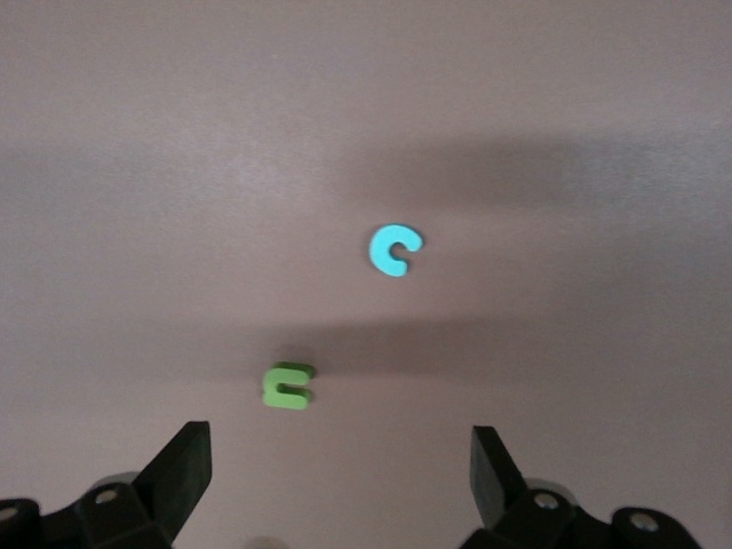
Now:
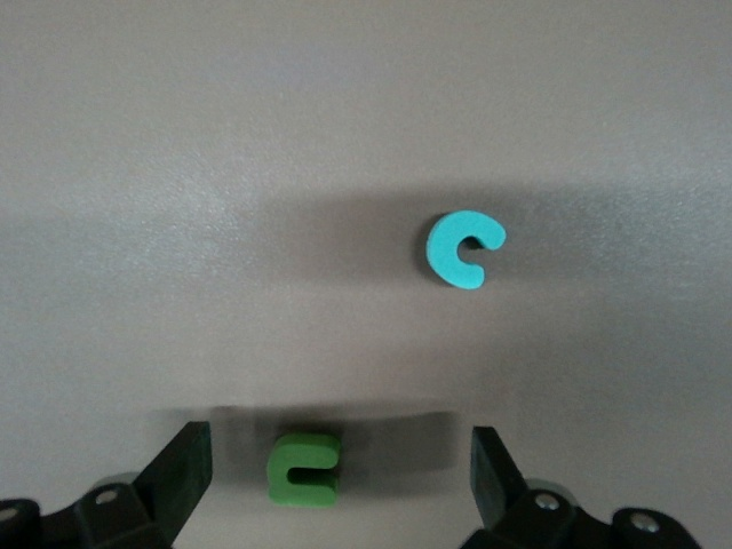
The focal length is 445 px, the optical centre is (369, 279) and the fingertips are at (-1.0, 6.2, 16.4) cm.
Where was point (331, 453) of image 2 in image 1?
[305, 375]
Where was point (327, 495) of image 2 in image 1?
[302, 401]
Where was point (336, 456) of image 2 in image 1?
[309, 377]
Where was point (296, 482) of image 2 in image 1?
[282, 391]
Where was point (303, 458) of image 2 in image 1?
[286, 377]
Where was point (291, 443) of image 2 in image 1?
[277, 367]
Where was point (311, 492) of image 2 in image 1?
[293, 398]
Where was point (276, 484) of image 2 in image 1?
[268, 392]
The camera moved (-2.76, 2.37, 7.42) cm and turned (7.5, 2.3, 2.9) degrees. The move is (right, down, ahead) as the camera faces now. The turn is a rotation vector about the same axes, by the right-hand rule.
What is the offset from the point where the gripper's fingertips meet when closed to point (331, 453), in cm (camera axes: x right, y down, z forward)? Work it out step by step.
Match in image 1: (305, 375)
Lens distortion: small
Corrected for the turn = (305, 375) rotated by (-7.5, -2.3, -2.9) degrees = (290, 443)
Shift in x = 290 - 331 = -41 px
Pixels from centre = 290 - 369 = -79 px
Depth = (focal length · move right - pixels from centre · move ahead) / shift = (445 · (-2.76) - (-79) · 7.42) / (-41) = (-1228.2 - (-586.18)) / (-41) = -642.02 / (-41) = 15.7 cm
Right of the camera = (x - centre x) · depth / focal length = (331 - 369) · 15.7 / 445 = -1.3 cm
Down from the camera = (y - centre y) · depth / focal length = (453 - 279) · 15.7 / 445 = 6.1 cm
From the fingertips = (right, down, depth) - fingertips = (-1.3, 6.1, 15.7) - (-1.0, 6.2, 16.4) = (-0.3, -0.1, -0.7) cm
Would closing now pinch that exact spot? yes
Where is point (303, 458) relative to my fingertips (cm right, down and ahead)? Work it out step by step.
Match in image 1: (286, 377)
Lens distortion: small
Corrected for the turn = (286, 377) rotated by (-7.5, -2.3, -2.9) degrees = (271, 446)
Shift in x = 271 - 303 = -32 px
Pixels from centre = 271 - 369 = -98 px
Depth = (focal length · move right - pixels from centre · move ahead) / shift = (445 · (-2.76) - (-98) · 7.42) / (-32) = (-1228.2 - (-727.16)) / (-32) = -501.04 / (-32) = 15.7 cm
Right of the camera = (x - centre x) · depth / focal length = (303 - 369) · 15.7 / 445 = -2.3 cm
Down from the camera = (y - centre y) · depth / focal length = (458 - 279) · 15.7 / 445 = 6.3 cm
From the fingertips = (right, down, depth) - fingertips = (-2.3, 6.3, 15.7) - (-1.0, 6.2, 16.4) = (-1.3, 0.1, -0.7) cm
Would closing now pinch that exact spot? yes
